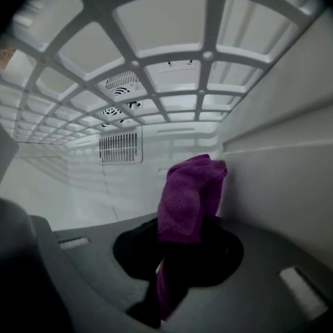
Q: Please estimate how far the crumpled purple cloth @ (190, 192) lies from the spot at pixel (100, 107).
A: 11.0 centimetres
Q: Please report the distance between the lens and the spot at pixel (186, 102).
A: 11.5 centimetres
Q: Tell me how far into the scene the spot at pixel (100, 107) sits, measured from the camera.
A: 7.1 centimetres
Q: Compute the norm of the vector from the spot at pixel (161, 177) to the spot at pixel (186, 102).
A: 11.3 centimetres
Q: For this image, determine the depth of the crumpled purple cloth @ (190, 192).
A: 8.5 centimetres
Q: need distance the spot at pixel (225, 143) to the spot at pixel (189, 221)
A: 8.9 centimetres
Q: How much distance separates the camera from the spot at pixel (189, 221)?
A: 7.4 centimetres
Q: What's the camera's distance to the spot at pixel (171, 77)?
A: 11.7 centimetres
